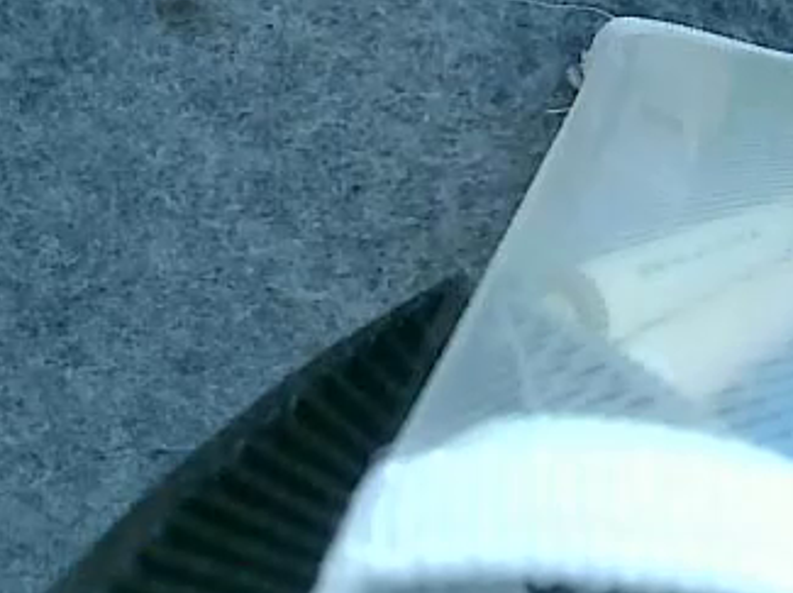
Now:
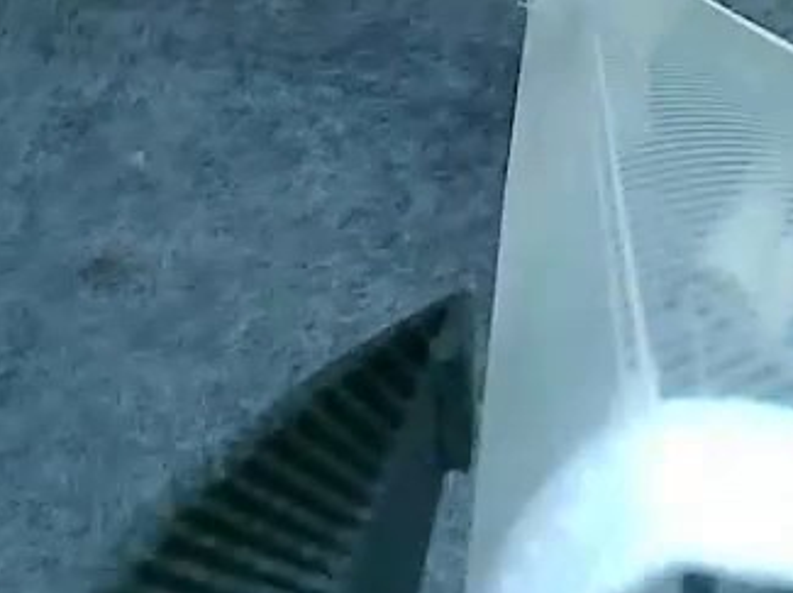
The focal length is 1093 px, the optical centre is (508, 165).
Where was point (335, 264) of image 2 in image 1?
[432, 101]
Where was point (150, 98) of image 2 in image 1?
out of view
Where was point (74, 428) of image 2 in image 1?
[98, 166]
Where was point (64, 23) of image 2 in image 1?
out of view
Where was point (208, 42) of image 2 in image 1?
out of view
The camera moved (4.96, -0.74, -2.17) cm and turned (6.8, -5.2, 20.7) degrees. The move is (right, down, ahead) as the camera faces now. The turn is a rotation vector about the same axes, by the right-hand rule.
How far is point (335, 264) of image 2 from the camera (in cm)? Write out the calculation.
Same point in image 1: (432, 101)
Lens distortion: small
With the camera's turn undone = (432, 101) rotated by (-6.8, 5.2, -20.7) degrees = (535, 241)
Shift in x = 535 − 335 = 200 px
Pixels from centre = 535 − 508 = 27 px
Depth = (focal length × move right − pixels from centre × move ahead) / shift = (1093 × 4.96 − 27 × (-2.17)) / 200 = (5421.28 − (-58.59)) / 200 = 5479.87 / 200 = 27.4 cm
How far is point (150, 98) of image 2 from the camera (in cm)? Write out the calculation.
Same point in image 1: out of view, so can't triangulate
Depth by eye ≈ 28.0 cm
